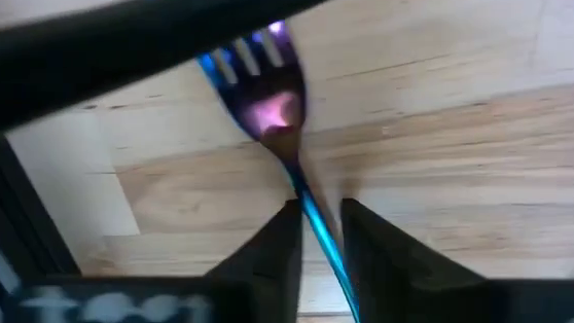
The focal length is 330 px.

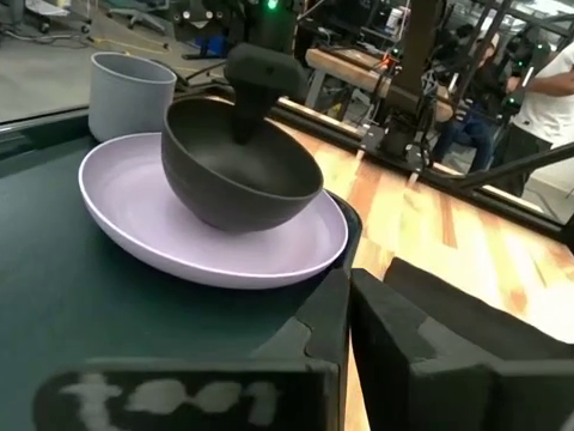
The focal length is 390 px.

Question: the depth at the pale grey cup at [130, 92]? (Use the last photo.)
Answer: It's about 415 millimetres away.

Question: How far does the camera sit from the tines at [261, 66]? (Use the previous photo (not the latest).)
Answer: Looks like 97 millimetres.

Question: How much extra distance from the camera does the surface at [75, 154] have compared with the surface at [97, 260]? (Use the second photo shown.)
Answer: 120 millimetres farther.

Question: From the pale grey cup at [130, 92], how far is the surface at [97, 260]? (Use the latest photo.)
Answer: Approximately 193 millimetres.

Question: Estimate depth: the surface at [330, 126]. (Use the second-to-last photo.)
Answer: Roughly 107 millimetres.

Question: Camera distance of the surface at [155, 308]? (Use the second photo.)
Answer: Close to 286 millimetres.

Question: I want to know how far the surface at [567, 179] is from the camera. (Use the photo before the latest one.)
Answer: Somewhere near 107 millimetres.

